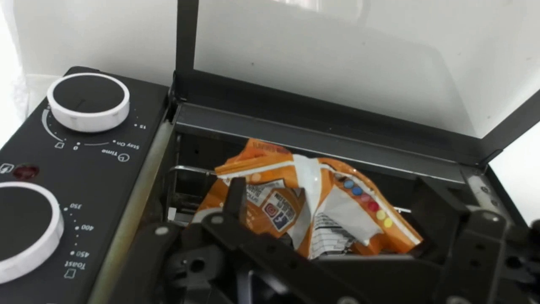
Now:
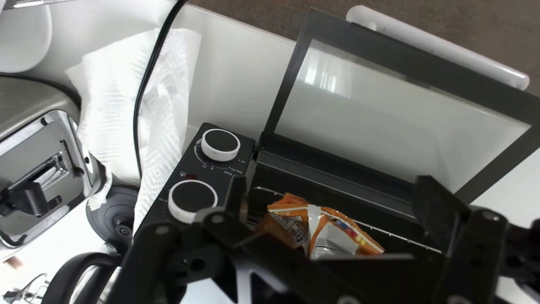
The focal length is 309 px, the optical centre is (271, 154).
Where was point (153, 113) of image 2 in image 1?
out of view
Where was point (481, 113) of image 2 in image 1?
out of view
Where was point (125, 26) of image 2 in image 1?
out of view
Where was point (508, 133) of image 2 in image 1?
out of view
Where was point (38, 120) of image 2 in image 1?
out of view
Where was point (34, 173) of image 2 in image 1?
out of view
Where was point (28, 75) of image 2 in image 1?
out of view
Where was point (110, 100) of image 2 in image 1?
out of view
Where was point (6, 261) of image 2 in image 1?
out of view
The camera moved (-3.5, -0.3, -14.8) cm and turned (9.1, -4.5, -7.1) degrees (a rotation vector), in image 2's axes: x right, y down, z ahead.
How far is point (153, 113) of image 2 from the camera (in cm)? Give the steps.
In image 1: out of view, so can't triangulate
Depth by eye ~ 38.9 cm
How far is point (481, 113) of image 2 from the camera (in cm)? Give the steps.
In image 1: out of view, so can't triangulate
Depth by eye ~ 31.4 cm
